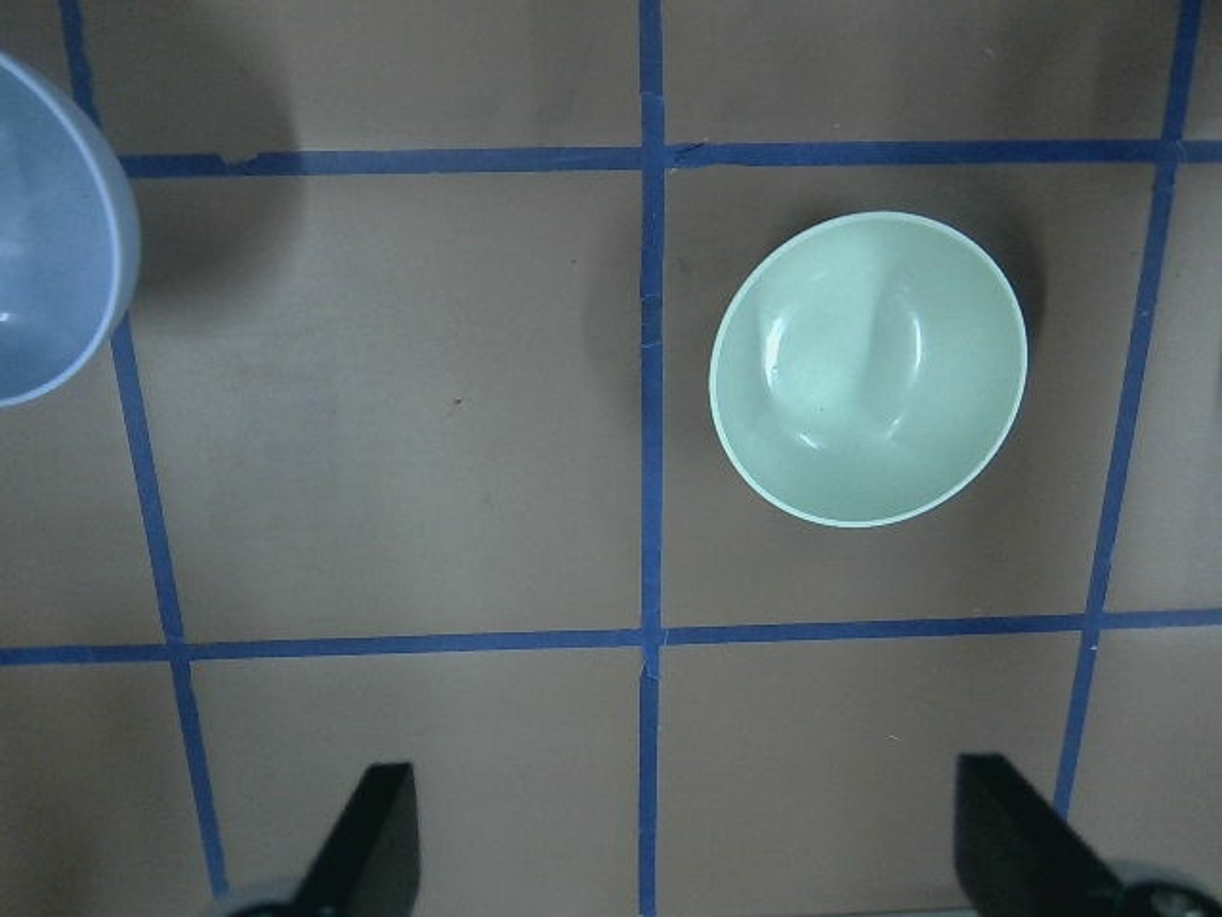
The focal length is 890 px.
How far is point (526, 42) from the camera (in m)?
0.381
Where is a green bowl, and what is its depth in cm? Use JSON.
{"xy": [867, 373], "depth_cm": 42.6}
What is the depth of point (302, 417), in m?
0.427
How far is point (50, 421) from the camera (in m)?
0.423
